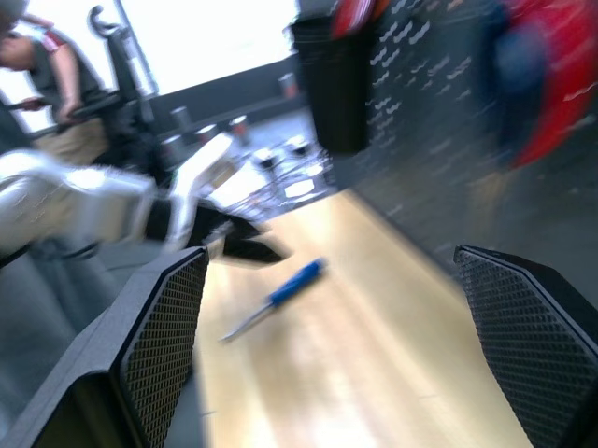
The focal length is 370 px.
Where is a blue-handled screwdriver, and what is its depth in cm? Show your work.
Location: (310, 273)
Edge pixels: (222, 341), (324, 262)
Apparent span = sqrt((324 - 222)^2 + (341 - 262)^2) = 129 px
Real span: about 15.3 cm
Distance from the camera = focal length * real span / apparent span = 370 * 15.3 / 129 = 43.9 cm
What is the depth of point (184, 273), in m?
0.085
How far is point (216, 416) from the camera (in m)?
0.340
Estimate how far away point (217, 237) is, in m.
0.343
